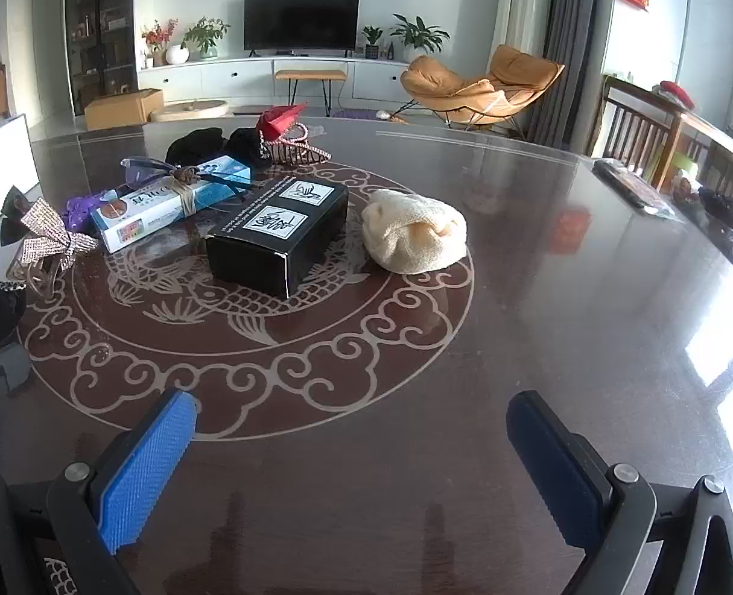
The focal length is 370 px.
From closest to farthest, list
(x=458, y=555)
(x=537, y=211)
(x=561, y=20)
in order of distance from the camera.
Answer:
(x=458, y=555), (x=537, y=211), (x=561, y=20)

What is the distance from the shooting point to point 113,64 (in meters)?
2.107

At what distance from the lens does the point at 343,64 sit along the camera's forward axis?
238.9 cm

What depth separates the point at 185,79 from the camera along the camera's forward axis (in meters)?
2.359

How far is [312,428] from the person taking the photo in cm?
16.2

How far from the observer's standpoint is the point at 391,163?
0.415 metres

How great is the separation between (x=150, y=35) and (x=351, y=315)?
328.3 centimetres

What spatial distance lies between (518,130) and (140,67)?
9.985 ft

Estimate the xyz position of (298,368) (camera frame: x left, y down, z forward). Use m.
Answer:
(0.035, 0.037, 0.187)

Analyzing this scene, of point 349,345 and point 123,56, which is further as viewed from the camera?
point 123,56

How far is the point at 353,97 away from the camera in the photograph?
8.342 feet

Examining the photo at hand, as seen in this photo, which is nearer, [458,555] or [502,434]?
[458,555]

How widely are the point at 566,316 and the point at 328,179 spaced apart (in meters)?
0.260

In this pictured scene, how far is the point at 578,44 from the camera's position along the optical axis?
1663 mm

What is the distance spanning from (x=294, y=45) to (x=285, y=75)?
18.24 inches

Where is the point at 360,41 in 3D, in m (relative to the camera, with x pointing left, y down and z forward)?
(0.025, -2.015, 2.424)

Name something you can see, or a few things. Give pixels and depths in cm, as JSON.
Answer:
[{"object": "cream knit hat", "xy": [415, 229], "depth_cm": 21.8}, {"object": "black box", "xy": [279, 236], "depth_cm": 21.4}, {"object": "table", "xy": [554, 293], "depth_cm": 25.6}]

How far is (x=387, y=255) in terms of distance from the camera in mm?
228
